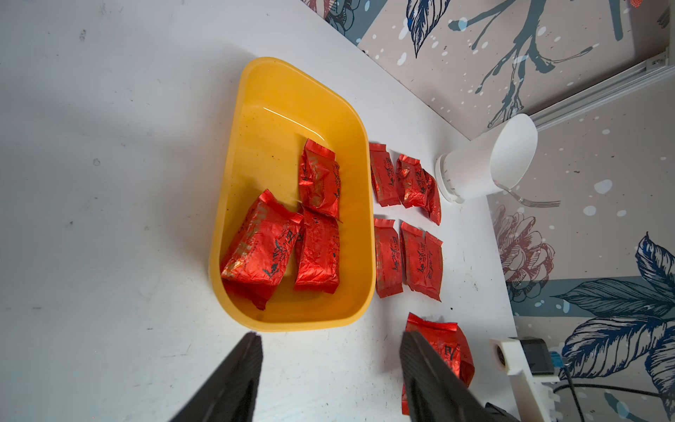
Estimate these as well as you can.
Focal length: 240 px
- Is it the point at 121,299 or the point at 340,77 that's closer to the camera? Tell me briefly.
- The point at 121,299.
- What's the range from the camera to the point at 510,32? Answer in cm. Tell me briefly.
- Around 52.1 cm.
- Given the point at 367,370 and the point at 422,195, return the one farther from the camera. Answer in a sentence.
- The point at 422,195 is the more distant one.
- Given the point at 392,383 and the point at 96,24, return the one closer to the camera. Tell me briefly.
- The point at 96,24.
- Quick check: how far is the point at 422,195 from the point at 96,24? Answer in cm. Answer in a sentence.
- They're about 44.6 cm apart.
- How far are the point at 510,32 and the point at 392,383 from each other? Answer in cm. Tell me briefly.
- Best guess: 69.0 cm.
